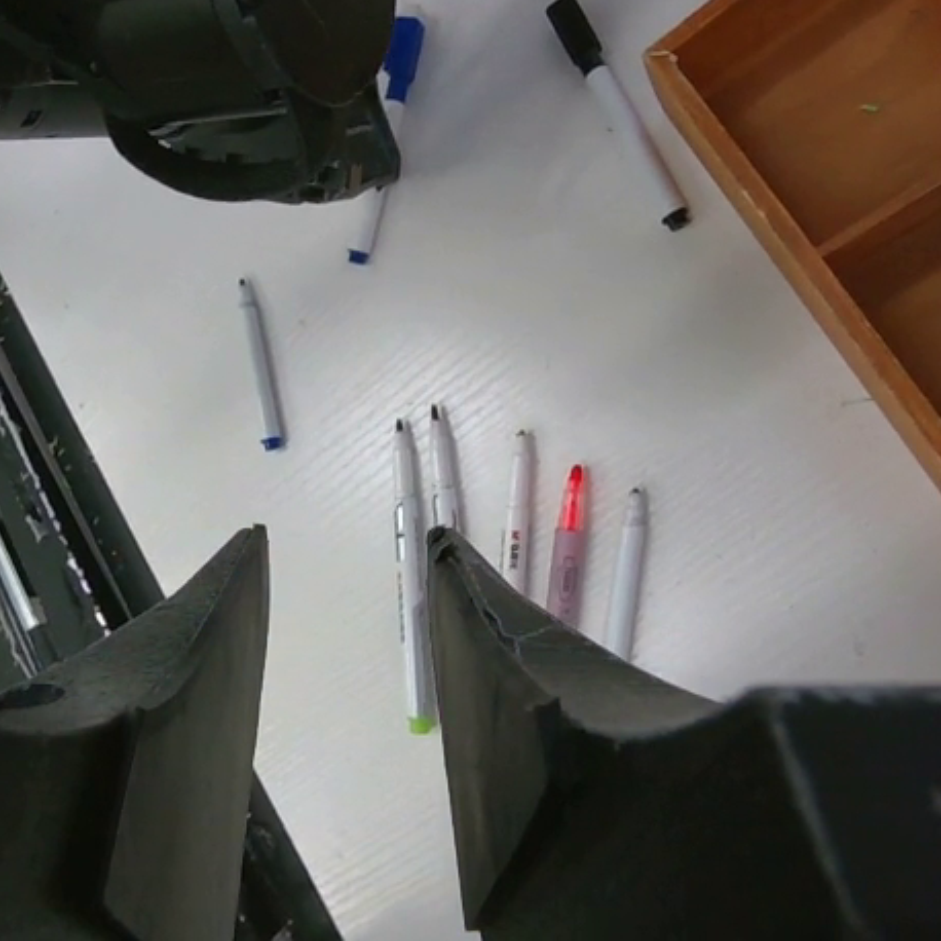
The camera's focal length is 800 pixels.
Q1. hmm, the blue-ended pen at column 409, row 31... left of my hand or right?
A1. Right

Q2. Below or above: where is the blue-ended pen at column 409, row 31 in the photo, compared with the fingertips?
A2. Above

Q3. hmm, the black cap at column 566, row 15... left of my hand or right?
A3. Right

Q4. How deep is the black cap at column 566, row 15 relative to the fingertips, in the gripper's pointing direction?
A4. 24.7 cm

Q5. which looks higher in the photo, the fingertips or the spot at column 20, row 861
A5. The fingertips

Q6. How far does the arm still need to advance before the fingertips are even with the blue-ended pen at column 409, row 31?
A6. 27.4 cm

